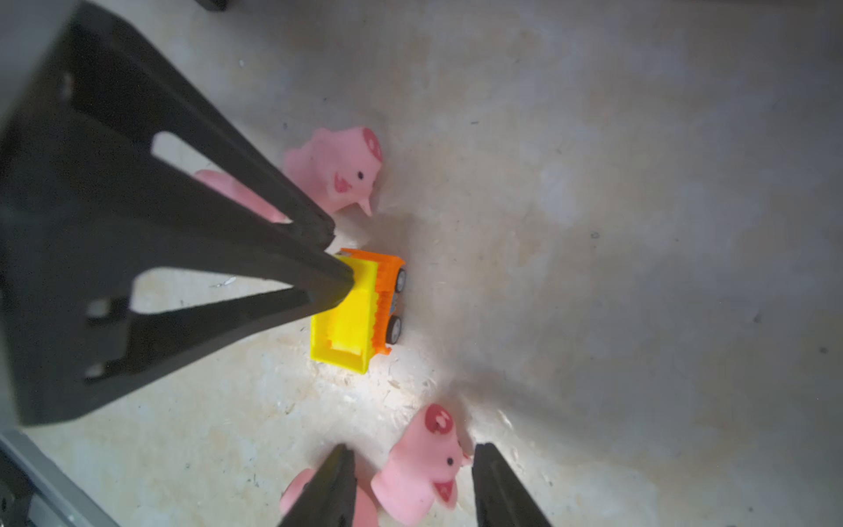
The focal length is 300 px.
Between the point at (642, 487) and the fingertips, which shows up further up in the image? the fingertips
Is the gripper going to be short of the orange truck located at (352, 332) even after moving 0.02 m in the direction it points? yes
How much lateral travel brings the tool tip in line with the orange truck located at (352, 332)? left 3.1 cm
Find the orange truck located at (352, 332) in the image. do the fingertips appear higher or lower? lower
